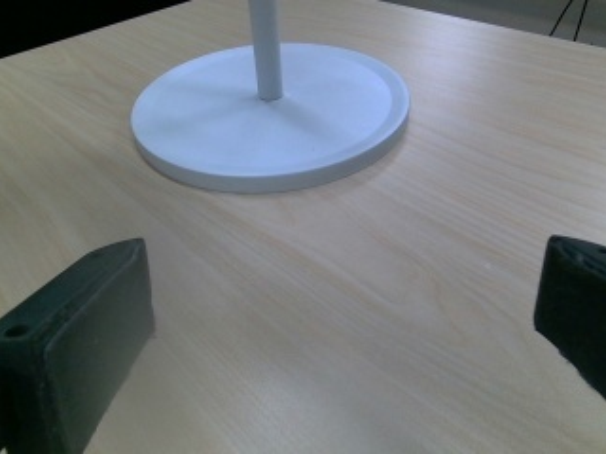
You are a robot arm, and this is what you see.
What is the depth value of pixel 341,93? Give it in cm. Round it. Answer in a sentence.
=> The camera is separated from pixel 341,93 by 31 centimetres.
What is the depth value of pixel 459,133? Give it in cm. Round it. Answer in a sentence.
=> The camera is separated from pixel 459,133 by 28 centimetres.
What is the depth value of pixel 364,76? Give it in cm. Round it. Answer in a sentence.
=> The camera is separated from pixel 364,76 by 33 centimetres.
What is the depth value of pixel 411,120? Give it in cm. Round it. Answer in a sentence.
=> The camera is separated from pixel 411,120 by 30 centimetres.
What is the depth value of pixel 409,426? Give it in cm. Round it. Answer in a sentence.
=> The camera is separated from pixel 409,426 by 15 centimetres.
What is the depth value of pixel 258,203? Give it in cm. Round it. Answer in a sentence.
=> The camera is separated from pixel 258,203 by 24 centimetres.
